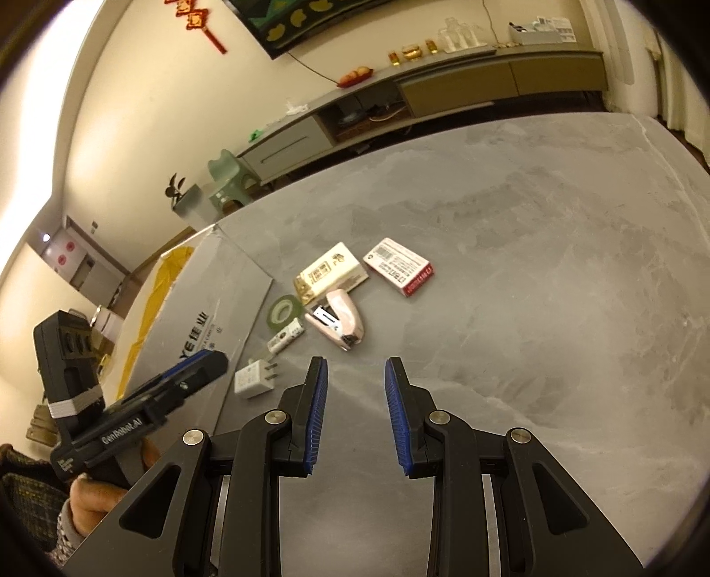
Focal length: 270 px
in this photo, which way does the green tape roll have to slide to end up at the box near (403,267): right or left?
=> Right.
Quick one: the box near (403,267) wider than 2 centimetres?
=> Yep.
